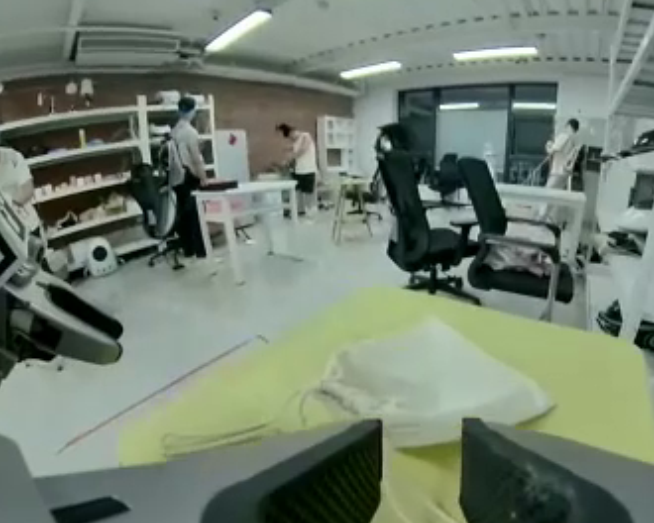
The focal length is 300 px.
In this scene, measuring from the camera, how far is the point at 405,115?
514.1 centimetres

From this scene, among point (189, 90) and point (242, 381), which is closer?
point (242, 381)

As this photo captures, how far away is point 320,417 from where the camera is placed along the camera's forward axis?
378 mm

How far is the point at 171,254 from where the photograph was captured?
3.874 meters

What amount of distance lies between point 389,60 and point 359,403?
5522mm

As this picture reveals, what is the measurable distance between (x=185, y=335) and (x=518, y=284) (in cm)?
198.7

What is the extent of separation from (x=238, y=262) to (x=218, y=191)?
609 millimetres

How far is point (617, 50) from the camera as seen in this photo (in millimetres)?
1118

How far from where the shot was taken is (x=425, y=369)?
421 mm

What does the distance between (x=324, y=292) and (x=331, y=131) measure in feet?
13.218

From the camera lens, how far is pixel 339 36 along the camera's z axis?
4082mm

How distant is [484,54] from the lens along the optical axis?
11.000 feet

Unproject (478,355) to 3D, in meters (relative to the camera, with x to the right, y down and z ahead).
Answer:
(0.237, 0.154, 0.423)

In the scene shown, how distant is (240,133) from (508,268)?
4497 millimetres

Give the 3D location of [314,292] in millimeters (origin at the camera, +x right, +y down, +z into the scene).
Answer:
(-105, 239, 2395)

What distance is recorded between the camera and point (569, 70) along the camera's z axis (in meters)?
3.323

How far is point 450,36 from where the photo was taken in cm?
336.5

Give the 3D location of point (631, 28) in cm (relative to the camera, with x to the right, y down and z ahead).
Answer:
(152.7, -137.7, 84.5)

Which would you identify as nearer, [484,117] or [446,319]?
[446,319]

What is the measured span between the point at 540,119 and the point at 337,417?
18.243 feet

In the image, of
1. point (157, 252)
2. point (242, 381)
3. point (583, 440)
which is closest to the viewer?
point (583, 440)

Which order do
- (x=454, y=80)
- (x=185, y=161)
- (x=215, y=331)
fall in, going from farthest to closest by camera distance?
1. (x=454, y=80)
2. (x=185, y=161)
3. (x=215, y=331)

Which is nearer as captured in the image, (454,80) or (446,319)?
(446,319)
